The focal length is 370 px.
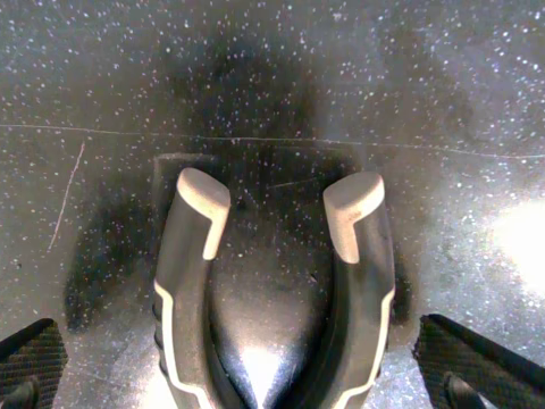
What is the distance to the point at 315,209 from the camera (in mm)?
94

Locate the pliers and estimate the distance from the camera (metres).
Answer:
[189, 261], 0.078 metres

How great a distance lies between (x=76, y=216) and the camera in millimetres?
86

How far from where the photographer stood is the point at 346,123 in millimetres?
89

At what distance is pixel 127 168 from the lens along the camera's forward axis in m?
0.08

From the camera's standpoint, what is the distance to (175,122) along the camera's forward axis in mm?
83

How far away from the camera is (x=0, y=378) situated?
7.1cm

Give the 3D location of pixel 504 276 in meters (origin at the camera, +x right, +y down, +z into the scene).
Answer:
(0.063, 0.020, 0.107)

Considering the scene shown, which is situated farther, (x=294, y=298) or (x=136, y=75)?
(x=294, y=298)

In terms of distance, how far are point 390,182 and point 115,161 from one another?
0.221 feet

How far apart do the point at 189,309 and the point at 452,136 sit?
0.07 metres

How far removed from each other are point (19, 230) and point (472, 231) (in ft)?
0.38

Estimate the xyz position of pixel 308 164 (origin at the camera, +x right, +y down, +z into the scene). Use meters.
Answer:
(0.008, -0.010, 0.090)

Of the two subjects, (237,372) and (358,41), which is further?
(237,372)

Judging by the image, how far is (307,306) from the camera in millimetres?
102

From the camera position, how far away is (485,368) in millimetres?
74

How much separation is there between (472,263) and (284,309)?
0.05 metres
